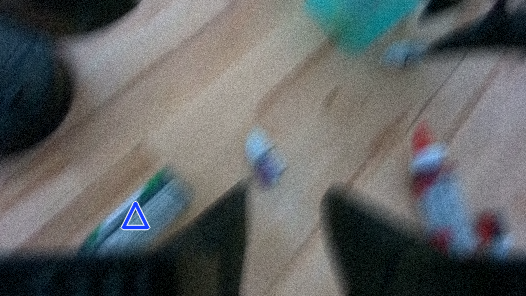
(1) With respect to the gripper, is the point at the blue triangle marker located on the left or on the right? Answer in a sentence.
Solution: I'm going with left.
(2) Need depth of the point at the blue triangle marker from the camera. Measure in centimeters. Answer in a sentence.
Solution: I'd say 18.4 centimetres.
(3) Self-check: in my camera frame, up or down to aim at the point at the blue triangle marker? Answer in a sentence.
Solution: Camera frame says down.
